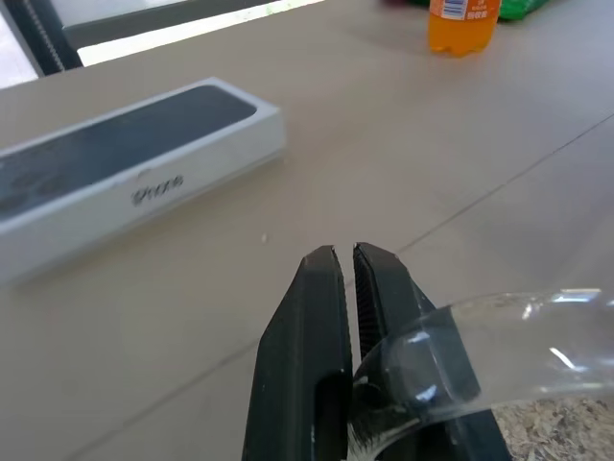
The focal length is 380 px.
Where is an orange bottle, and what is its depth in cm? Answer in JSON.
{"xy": [461, 26], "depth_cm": 33.3}
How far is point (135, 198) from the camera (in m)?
0.19
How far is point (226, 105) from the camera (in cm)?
24.7
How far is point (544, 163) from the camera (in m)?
0.23
